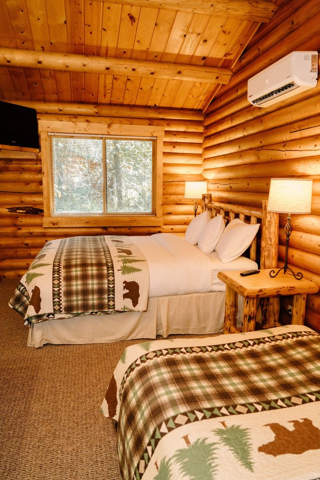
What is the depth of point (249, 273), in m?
2.902
